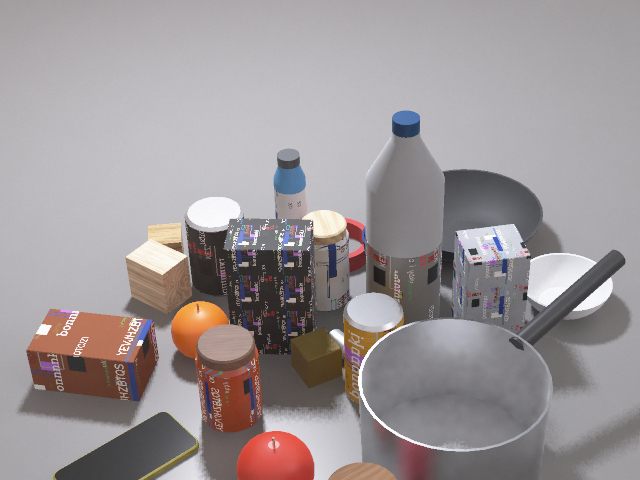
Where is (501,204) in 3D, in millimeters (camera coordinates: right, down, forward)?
(249, -49, 1659)

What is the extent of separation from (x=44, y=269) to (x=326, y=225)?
1.326 ft

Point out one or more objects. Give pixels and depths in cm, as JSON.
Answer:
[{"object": "bottle", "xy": [405, 222], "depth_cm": 132.0}, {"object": "box", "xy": [93, 354], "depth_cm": 137.4}]

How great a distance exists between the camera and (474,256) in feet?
4.539

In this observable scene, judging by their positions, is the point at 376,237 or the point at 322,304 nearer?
the point at 376,237

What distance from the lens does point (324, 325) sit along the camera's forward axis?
149.8 cm

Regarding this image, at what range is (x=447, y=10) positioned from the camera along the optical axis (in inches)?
86.02

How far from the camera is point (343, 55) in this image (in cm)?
205.9

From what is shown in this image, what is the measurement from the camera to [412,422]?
1.355m

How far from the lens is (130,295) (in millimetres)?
1556

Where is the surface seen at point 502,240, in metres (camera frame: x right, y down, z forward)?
(0.213, 0.001, 1.406)

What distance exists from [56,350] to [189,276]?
0.218 m

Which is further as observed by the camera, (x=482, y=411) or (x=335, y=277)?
(x=335, y=277)

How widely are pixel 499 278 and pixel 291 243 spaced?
24.4 cm

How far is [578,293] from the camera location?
1332mm

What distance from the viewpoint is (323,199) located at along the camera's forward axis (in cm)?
171.7

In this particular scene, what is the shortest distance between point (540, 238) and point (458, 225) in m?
0.112
